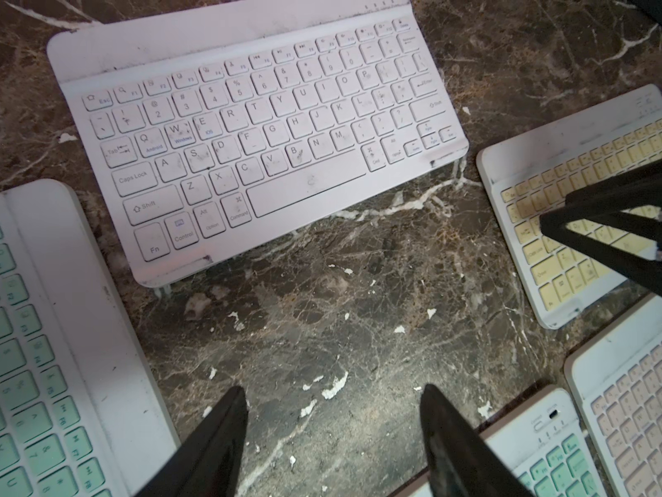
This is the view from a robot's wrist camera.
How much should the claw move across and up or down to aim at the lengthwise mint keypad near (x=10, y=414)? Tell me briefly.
It needs 16.3cm left and 4.8cm down.
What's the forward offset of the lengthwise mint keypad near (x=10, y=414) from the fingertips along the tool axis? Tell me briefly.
Approx. 2.7cm.
